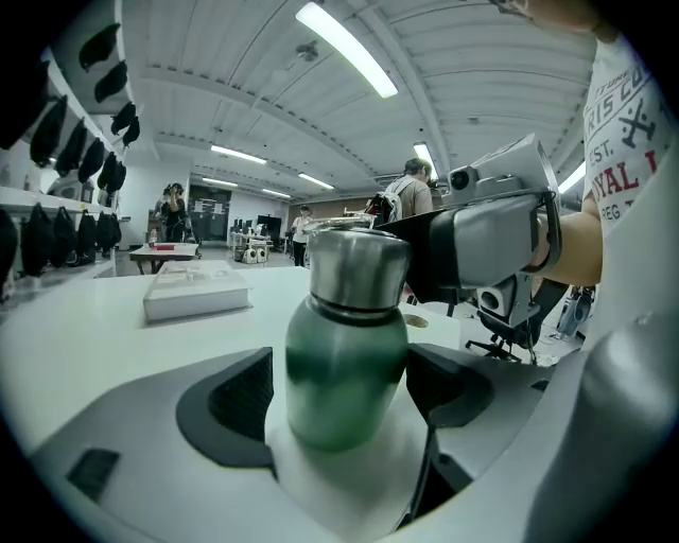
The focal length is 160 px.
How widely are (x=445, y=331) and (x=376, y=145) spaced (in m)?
3.54

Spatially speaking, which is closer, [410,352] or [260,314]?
[410,352]

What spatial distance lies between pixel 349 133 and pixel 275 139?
1556 millimetres

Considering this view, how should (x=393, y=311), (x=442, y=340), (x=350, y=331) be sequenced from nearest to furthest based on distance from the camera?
(x=350, y=331)
(x=393, y=311)
(x=442, y=340)

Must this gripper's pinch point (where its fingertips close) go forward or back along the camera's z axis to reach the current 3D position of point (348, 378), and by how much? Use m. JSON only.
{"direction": "back", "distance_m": 0.055}

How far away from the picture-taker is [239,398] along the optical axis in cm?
4.8

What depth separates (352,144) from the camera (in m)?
2.74

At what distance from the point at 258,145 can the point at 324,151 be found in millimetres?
1523

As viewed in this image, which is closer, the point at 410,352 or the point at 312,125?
the point at 410,352

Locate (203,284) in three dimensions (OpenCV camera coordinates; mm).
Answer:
(-233, 25, 222)

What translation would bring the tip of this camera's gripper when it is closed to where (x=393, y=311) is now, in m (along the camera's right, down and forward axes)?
(0.019, -0.032, -0.031)

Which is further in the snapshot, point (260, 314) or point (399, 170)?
point (399, 170)

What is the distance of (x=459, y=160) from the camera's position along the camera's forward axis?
7.685 feet

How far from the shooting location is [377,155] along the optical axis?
9.801 feet

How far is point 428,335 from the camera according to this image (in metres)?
0.24

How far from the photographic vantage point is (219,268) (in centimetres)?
31.8

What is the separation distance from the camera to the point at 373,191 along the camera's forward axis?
4.68m

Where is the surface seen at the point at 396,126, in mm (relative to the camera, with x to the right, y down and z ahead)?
(885, -2297, 1976)

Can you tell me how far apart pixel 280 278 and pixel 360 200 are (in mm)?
4918

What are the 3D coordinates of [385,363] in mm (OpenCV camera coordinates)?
(18, 38, 58)

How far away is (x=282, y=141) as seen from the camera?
2.72 m

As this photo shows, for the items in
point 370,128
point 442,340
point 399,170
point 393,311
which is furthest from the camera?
point 399,170

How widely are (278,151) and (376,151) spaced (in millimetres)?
2235

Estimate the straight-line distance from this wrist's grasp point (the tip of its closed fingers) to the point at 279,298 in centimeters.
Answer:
25.7

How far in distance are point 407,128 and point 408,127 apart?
28mm

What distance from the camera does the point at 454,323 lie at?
0.950 feet

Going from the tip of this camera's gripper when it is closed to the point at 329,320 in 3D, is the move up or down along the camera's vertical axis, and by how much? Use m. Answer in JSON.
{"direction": "up", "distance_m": 0.034}
